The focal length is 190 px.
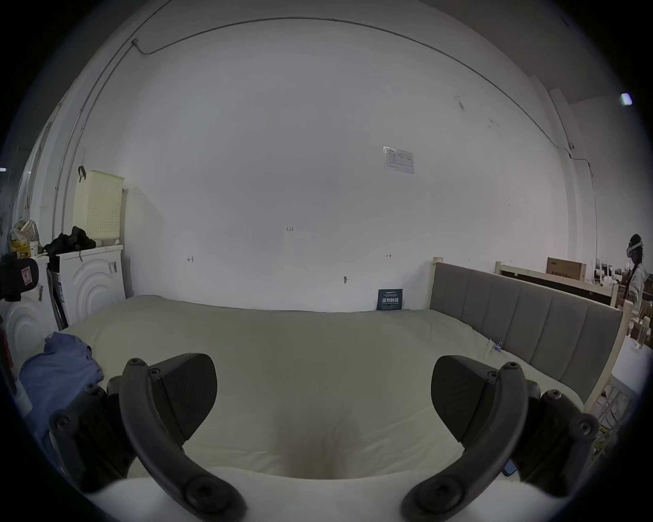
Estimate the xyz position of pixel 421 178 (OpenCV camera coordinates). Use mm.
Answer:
(647, -560, 1133)

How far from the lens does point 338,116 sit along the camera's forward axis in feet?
3.351

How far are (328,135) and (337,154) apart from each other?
0.145 m

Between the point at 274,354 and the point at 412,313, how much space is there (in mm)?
824

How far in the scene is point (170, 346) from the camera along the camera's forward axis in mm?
524

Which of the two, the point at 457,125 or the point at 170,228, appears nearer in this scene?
the point at 170,228

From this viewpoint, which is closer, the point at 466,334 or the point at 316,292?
the point at 466,334

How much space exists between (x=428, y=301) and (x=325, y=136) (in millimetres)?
1256

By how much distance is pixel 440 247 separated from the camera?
1.200m

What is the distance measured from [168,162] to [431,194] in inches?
72.78

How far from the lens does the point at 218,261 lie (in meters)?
1.052

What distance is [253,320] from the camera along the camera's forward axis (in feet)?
2.950

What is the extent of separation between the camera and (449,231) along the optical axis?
1.196 m

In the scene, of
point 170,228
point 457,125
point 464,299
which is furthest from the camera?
point 457,125

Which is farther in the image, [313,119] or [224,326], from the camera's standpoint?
[313,119]

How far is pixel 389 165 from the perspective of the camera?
1.099 metres

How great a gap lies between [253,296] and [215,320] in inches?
11.95

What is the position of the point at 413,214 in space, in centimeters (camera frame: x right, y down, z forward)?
(56.5, -30.7, 115.3)

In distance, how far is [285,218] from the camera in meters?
1.070

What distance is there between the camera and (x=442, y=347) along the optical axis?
2.111 ft

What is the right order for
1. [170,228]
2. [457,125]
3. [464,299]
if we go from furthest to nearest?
[457,125] → [170,228] → [464,299]

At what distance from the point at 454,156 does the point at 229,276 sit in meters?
1.813

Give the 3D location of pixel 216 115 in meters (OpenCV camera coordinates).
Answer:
(-0.752, -0.998, 0.928)
